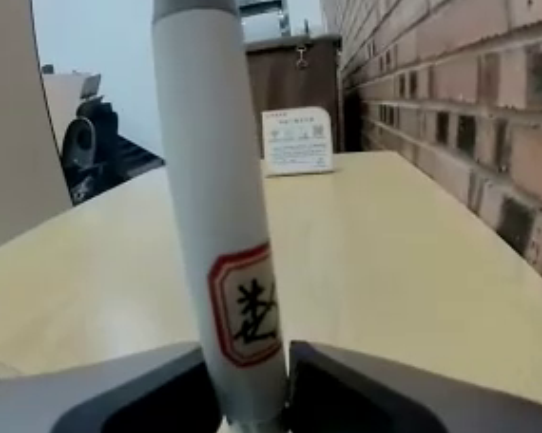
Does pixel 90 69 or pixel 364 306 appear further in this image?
pixel 90 69

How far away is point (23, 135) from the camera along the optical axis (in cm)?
102.1

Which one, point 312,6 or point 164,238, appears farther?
point 312,6

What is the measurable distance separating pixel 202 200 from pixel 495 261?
0.23 metres

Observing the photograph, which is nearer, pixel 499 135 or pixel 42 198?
pixel 499 135

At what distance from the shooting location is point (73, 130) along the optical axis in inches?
76.69

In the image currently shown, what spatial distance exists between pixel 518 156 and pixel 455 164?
0.412 feet

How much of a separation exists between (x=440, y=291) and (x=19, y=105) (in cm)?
158.5

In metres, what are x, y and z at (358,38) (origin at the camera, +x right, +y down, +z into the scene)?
(0.313, -0.621, 0.885)

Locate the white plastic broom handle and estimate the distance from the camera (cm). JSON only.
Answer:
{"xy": [208, 99], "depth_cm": 6.0}

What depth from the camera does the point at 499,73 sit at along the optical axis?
0.626ft

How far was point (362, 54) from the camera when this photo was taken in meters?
0.87

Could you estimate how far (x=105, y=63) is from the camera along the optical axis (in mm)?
4536

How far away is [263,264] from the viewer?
73 millimetres

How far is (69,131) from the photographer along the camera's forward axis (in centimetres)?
195.4

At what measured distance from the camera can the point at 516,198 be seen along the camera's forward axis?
0.638ft

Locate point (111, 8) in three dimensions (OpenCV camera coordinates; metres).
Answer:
(-2.915, -3.818, 4.069)

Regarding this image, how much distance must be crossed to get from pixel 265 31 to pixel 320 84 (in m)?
4.16
